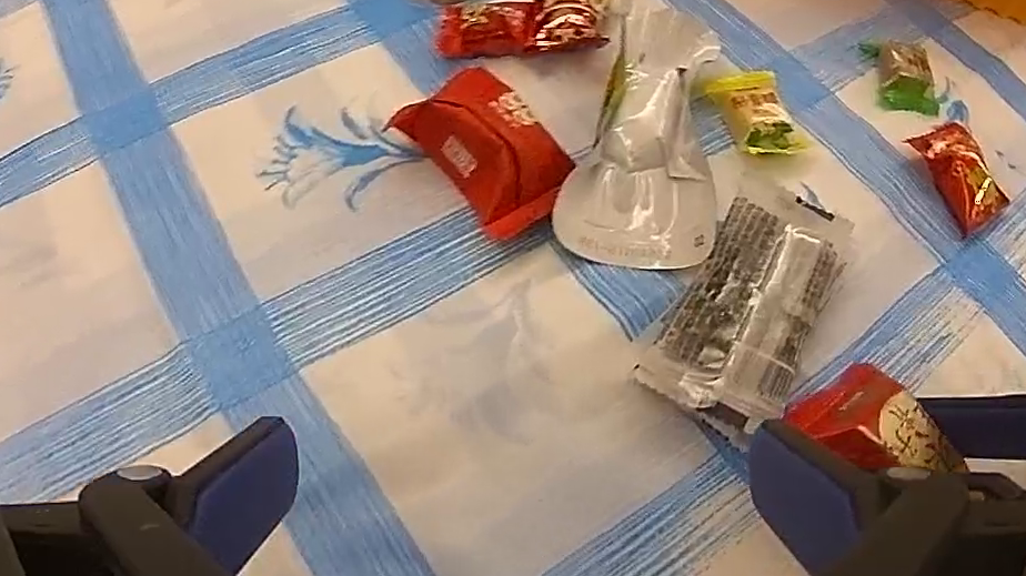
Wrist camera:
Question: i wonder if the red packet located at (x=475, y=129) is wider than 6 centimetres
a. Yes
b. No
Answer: b. No

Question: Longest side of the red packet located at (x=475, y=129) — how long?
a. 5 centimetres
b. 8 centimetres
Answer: a. 5 centimetres

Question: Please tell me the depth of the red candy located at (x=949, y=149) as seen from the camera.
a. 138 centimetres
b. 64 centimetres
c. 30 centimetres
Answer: c. 30 centimetres

